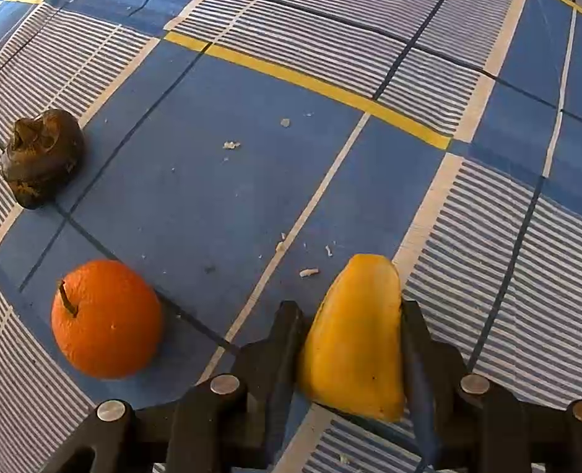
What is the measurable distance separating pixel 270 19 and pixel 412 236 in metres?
0.14

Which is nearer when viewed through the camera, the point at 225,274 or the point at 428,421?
the point at 428,421

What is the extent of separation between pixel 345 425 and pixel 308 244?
2.49 inches

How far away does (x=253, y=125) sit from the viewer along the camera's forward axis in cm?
15.6

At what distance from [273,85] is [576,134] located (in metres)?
0.14

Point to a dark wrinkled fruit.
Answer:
(41, 155)

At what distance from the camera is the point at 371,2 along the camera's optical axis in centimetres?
17.6

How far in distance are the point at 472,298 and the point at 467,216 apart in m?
0.03

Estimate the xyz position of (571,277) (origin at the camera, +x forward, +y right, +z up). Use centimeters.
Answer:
(11.3, 10.3, -1.7)

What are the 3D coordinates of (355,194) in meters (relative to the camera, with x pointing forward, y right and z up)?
(0.139, 0.024, 0.016)

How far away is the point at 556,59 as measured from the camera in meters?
0.15

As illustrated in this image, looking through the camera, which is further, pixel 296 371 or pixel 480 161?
pixel 480 161

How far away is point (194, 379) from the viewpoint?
12.3cm

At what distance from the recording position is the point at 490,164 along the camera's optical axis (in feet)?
0.44

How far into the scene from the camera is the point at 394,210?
5.26 inches

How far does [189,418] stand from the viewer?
7.3cm

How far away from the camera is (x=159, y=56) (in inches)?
7.21
